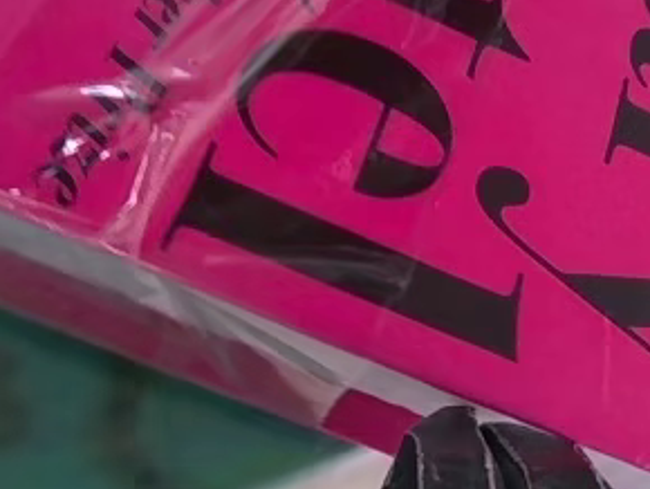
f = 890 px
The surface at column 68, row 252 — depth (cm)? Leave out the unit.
10.7
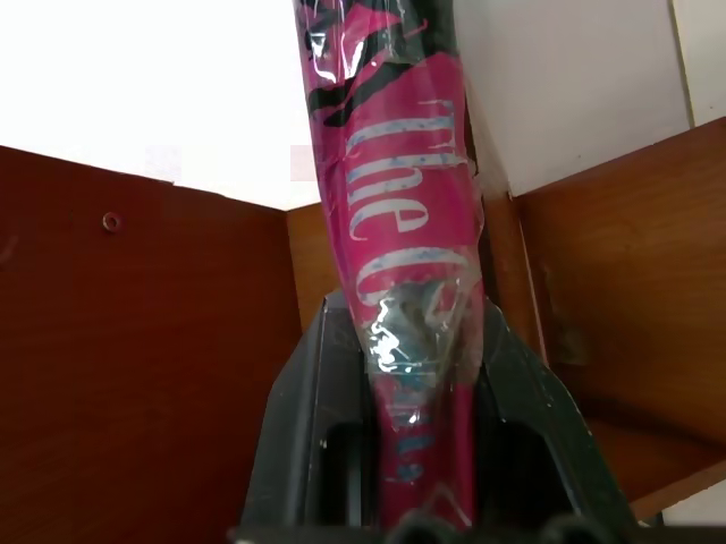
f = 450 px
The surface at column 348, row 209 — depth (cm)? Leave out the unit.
6.4
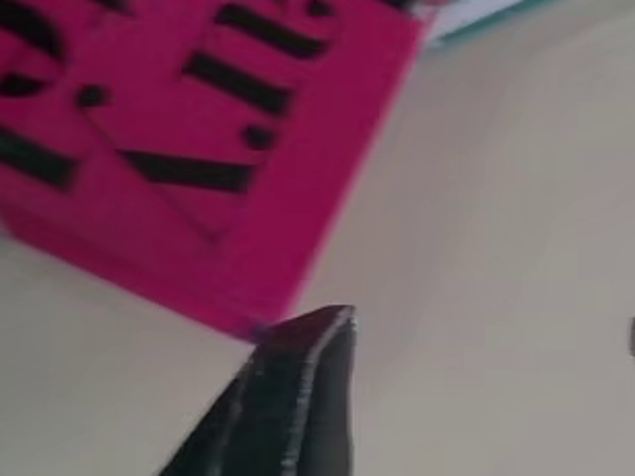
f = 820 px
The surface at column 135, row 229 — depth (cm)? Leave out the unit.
15.7
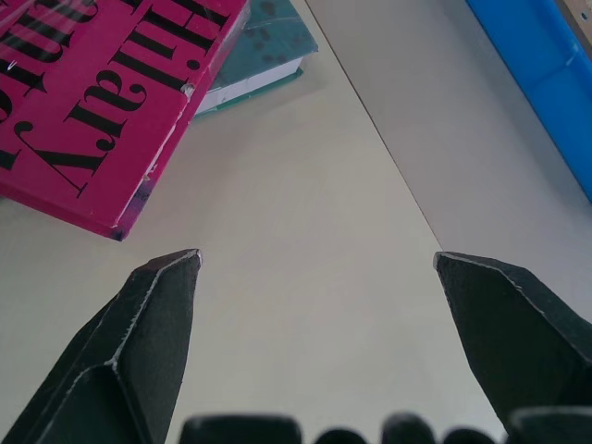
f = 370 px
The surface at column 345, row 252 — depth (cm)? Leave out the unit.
24.0
